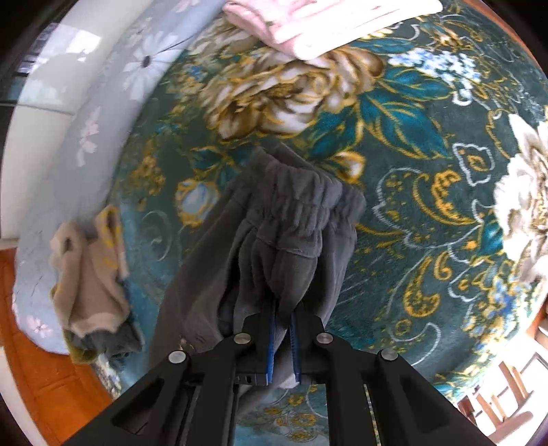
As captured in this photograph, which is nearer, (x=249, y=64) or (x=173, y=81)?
(x=249, y=64)

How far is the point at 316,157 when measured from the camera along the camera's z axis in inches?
7.70

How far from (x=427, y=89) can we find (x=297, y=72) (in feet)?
0.495

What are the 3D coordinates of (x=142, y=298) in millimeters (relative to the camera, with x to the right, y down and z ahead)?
(-256, 113, 338)

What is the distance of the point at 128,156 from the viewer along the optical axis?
0.328 m

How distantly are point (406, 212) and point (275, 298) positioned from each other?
0.476 ft

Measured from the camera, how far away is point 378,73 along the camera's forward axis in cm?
15.7

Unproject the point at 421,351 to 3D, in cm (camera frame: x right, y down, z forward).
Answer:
(15.7, 12.0, 16.5)

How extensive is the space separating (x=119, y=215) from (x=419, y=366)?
1.813 ft

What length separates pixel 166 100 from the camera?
0.278 m

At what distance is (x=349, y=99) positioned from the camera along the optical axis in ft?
0.573

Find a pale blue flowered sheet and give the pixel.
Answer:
(85, 137)

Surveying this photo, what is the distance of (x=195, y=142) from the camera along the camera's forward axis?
25.5cm

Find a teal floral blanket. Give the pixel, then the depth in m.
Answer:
(411, 144), 0.157 m

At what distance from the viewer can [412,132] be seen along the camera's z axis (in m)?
0.155

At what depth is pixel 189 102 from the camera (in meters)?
0.257

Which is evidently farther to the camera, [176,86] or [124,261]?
[124,261]

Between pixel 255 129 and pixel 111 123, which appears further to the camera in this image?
pixel 111 123

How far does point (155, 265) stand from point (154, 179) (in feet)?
0.461
